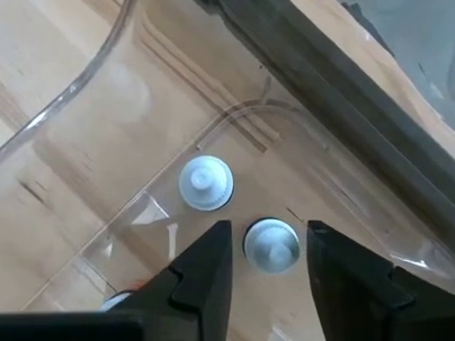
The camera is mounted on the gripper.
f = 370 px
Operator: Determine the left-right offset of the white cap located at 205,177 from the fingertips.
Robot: left: 0.8 inches
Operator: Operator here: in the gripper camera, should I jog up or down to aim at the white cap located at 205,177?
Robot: up
